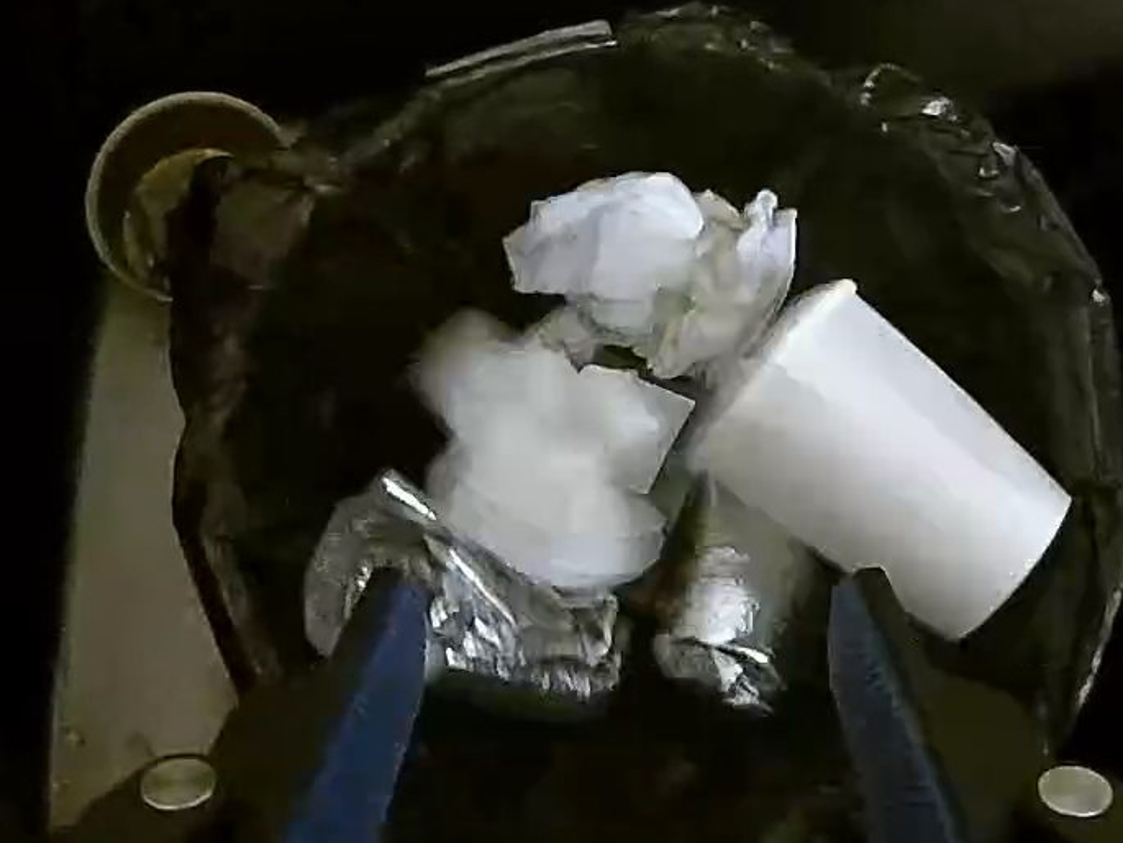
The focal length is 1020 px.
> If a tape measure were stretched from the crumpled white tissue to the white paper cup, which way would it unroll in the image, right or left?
right
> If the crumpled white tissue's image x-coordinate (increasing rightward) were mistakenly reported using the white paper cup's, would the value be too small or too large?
too large
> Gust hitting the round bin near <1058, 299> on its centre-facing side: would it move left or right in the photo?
right
